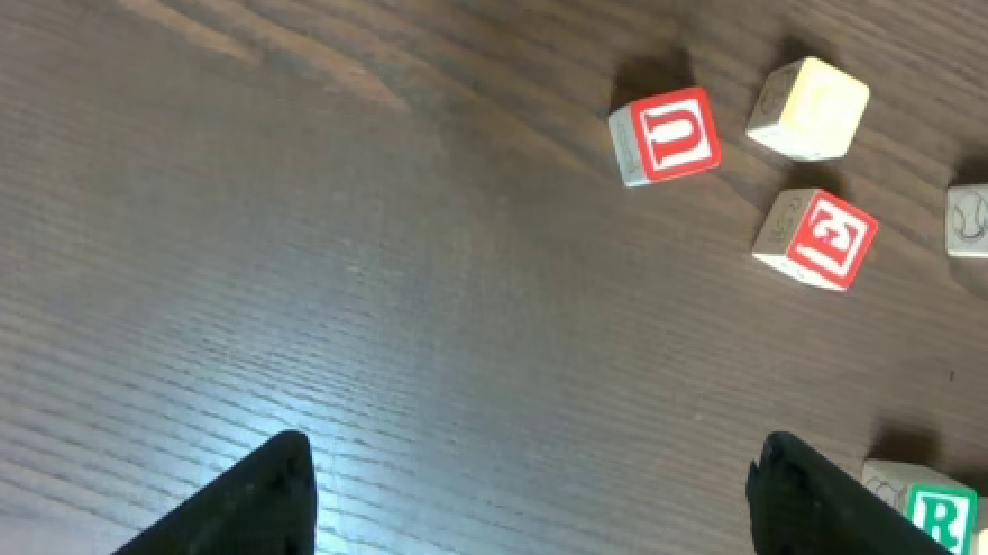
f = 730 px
Question: Straight-line distance, gripper fingertips to the yellow-faced cube at <809, 106>? Reply in plain English.
Answer: About 8.7 inches.

